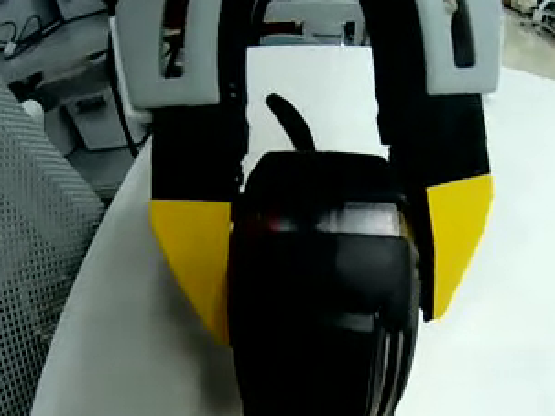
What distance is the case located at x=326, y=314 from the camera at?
Its depth is about 8 centimeters.
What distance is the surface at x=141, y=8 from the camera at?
Its depth is about 9 centimeters.
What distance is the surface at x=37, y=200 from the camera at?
Its depth is about 19 centimeters.
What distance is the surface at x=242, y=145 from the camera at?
Its depth is about 10 centimeters.
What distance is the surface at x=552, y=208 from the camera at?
Its depth is about 21 centimeters.
